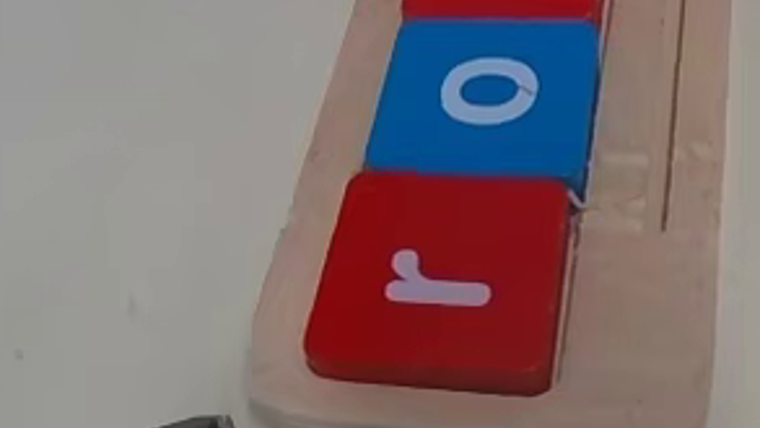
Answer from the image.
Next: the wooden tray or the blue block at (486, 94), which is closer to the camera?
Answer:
the wooden tray
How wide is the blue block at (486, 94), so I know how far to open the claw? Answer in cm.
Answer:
approx. 3.1 centimeters
